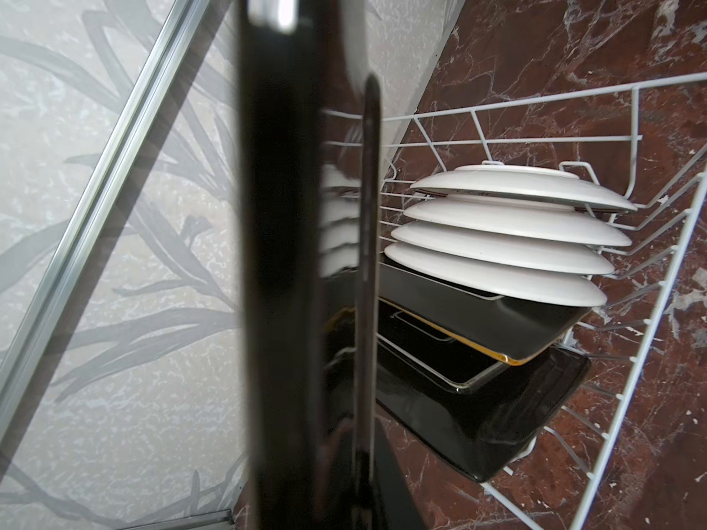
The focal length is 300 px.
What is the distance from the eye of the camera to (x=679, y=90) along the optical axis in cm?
33.2

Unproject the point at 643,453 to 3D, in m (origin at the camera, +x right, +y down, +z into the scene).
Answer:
(0.249, 0.152, 0.266)

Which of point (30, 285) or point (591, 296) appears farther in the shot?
point (30, 285)

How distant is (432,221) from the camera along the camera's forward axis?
266mm

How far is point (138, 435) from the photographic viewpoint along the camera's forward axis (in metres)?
0.472

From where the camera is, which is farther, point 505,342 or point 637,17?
point 637,17

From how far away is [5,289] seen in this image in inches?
13.25

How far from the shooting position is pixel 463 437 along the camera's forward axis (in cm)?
17.1

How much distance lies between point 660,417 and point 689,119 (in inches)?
10.97

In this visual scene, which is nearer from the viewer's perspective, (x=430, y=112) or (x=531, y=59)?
(x=531, y=59)

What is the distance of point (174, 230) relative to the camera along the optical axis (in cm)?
43.3

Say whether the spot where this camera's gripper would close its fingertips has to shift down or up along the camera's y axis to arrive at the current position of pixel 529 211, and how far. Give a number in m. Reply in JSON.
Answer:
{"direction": "up", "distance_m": 0.088}

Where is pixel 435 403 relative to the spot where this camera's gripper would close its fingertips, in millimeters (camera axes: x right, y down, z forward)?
(56, 31, 96)

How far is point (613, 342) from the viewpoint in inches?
11.87

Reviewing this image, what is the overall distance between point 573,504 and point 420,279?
24.9cm

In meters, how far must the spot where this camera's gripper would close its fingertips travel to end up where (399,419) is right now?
0.108

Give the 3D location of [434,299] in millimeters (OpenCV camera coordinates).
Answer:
(58, 23, 218)

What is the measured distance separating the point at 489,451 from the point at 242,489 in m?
0.623

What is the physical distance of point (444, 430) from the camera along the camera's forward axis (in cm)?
17.6

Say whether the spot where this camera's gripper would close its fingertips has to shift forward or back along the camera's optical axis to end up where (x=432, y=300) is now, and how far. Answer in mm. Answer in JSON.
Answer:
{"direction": "forward", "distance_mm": 122}

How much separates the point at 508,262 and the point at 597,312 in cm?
17.4

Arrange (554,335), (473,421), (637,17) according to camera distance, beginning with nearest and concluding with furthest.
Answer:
(473,421) < (554,335) < (637,17)

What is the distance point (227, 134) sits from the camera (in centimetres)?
44.5

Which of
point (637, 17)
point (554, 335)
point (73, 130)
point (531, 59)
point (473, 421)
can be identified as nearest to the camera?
point (473, 421)

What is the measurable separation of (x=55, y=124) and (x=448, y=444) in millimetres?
494

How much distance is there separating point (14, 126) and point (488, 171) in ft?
1.619

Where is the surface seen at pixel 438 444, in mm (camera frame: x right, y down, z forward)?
(48, 95, 171)
